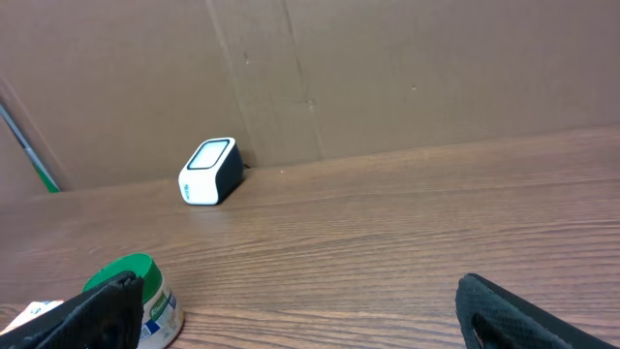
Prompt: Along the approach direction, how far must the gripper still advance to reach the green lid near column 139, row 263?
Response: about 0.174 m

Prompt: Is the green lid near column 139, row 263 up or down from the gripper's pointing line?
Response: down

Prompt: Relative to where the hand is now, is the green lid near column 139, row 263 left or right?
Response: left

